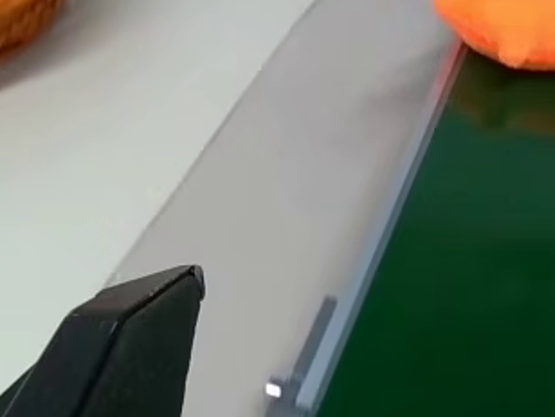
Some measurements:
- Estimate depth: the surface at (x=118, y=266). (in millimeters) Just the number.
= 342
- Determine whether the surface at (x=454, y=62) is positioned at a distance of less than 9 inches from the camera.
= nope
